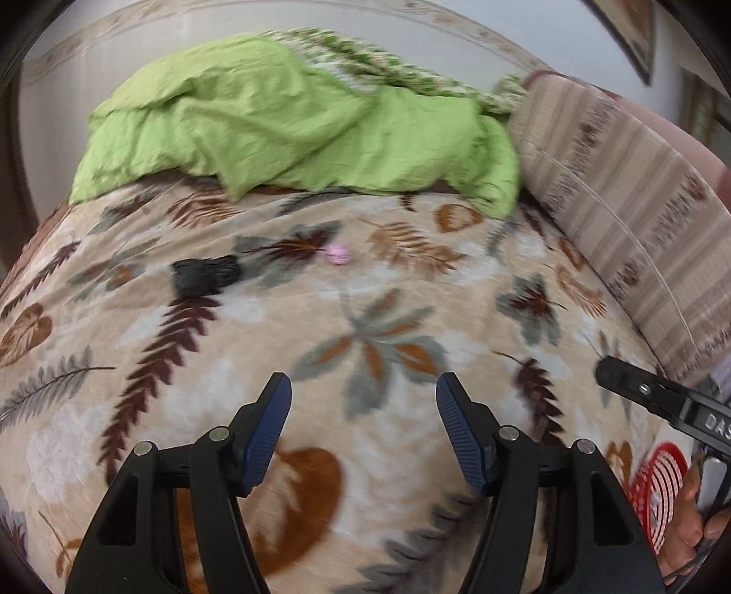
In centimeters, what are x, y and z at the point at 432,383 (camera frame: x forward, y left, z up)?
(25.2, -6.4, -7.4)

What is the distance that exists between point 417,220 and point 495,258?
0.15m

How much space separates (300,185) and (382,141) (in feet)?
0.63

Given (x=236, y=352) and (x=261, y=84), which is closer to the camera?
(x=236, y=352)

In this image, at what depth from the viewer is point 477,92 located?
0.56m

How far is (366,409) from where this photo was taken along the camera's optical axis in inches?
8.78

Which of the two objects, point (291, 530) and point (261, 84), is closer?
point (291, 530)

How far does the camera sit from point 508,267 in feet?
1.38

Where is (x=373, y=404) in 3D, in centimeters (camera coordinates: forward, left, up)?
(22.8, -0.8, -8.5)

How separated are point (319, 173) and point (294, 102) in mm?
154

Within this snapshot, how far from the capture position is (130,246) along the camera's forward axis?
0.977 ft

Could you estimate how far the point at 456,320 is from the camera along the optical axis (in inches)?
12.46

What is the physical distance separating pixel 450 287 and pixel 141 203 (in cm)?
54.2

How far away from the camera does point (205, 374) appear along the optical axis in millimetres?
212

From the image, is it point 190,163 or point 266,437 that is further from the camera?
point 190,163

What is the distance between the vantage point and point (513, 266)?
0.43m

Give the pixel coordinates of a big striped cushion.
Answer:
[617, 196]

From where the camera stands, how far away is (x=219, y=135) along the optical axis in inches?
14.06
